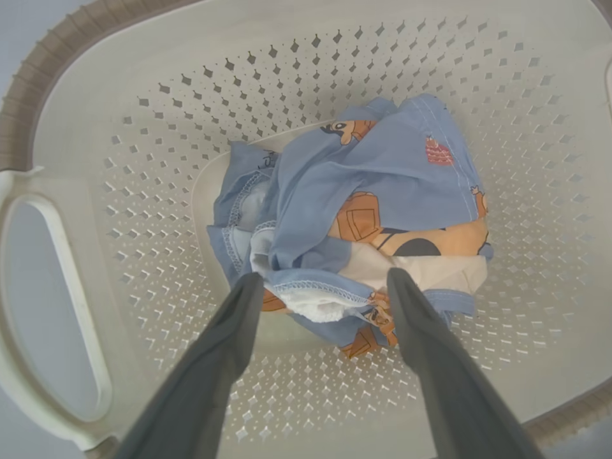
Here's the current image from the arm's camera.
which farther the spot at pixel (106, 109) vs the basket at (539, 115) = basket at (539, 115)
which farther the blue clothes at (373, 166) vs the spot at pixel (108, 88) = blue clothes at (373, 166)
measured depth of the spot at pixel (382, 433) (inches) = 6.8
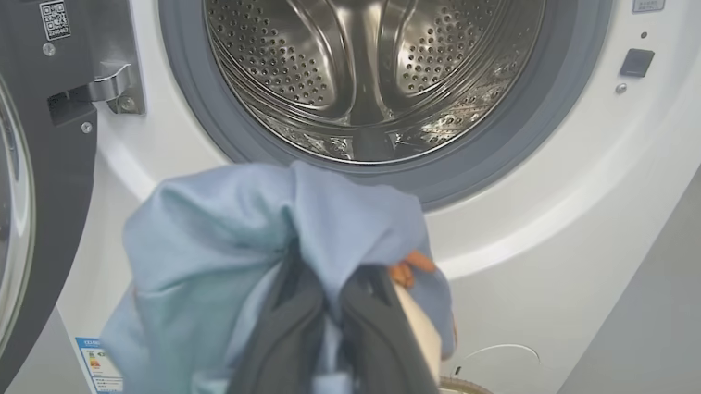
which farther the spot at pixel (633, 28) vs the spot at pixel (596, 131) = spot at pixel (596, 131)
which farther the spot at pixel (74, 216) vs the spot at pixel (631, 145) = spot at pixel (631, 145)
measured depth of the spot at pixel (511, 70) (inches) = 16.1
